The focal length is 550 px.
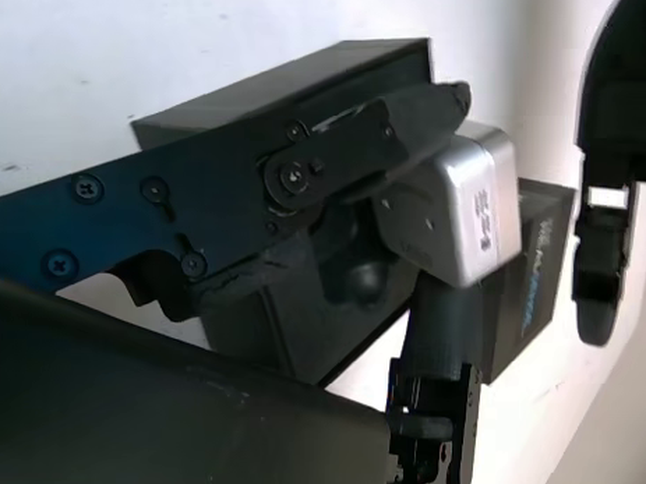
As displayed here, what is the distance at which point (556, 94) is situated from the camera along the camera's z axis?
12.58 inches

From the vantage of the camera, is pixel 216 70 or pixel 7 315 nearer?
pixel 7 315

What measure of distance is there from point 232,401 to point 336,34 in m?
0.149

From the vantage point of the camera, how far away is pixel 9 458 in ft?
0.166

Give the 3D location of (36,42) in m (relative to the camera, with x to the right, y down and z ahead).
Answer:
(-0.063, -0.044, 0.126)

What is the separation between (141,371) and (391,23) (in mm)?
179

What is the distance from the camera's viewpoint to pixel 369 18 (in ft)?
0.645

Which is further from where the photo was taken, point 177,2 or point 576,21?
point 576,21

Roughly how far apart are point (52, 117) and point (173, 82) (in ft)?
0.108

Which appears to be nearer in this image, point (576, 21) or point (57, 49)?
point (57, 49)

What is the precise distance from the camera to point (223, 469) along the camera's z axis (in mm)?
68

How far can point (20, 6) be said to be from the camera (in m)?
0.122

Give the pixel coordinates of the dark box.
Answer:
[299, 91]

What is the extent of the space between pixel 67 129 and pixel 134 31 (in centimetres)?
3.0

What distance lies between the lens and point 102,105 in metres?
0.139

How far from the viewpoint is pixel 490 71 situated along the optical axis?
261 millimetres

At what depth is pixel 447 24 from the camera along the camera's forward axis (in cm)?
23.0

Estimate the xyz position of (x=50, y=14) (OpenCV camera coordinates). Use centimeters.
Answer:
(-6.0, -5.0, 12.7)
